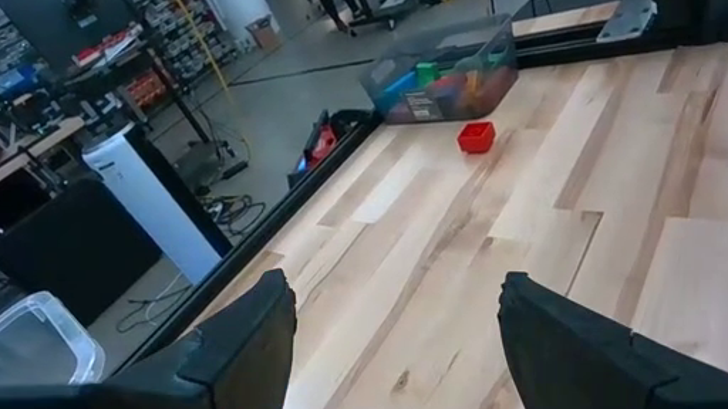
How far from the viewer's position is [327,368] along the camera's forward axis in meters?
0.375

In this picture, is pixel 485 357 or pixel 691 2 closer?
pixel 485 357

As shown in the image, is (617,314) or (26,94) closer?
(617,314)

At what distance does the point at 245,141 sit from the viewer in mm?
3581

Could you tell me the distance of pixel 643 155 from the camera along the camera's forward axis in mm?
414

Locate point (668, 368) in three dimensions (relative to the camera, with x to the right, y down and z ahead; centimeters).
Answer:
(4.2, 2.3, 6.3)

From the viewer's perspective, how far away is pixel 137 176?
1.168 metres

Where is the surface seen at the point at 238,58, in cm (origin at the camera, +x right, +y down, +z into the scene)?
(-155.5, -179.5, 567.1)

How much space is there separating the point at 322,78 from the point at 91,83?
177.6 centimetres

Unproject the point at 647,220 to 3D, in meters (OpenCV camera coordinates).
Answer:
(0.218, 0.013, 0.356)

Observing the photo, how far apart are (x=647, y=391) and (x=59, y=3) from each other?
3.330 meters

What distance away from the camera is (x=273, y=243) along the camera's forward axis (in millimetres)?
566

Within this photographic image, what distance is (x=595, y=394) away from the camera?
69mm

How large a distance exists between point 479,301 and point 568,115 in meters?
0.265

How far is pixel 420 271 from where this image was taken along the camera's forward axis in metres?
0.418

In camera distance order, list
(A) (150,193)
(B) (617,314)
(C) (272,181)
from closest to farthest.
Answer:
(B) (617,314), (A) (150,193), (C) (272,181)

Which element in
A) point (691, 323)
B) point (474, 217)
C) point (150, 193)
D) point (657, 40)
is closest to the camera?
point (691, 323)

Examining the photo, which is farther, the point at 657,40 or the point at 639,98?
the point at 657,40

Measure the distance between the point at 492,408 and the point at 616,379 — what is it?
256mm

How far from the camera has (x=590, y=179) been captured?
1.370 feet

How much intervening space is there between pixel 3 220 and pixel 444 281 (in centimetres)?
296.1

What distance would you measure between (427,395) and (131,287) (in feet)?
8.636

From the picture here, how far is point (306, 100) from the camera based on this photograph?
12.257 ft
